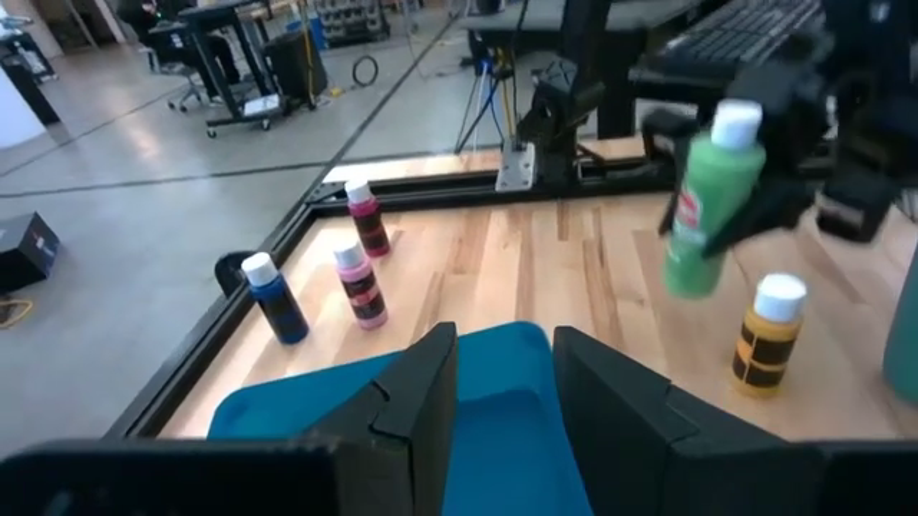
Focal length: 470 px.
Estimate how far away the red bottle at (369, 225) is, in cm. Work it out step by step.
True span ≈ 10.4 cm
Opposite edges: (353, 179), (381, 256)
Span in the image = √((381 - 353)² + (256 - 179)²) = 82 px
Distance = focal length × true span / span in the image = 470 × 10.4 / 82 = 59.6 cm
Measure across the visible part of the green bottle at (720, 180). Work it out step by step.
True span ≈ 15.6 cm
Opposite edges: (691, 297), (740, 101)
Span in the image = √((740 - 691)² + (297 - 101)²) = 202 px
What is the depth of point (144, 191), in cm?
326.4
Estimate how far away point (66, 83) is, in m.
5.50
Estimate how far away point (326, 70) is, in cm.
493.3
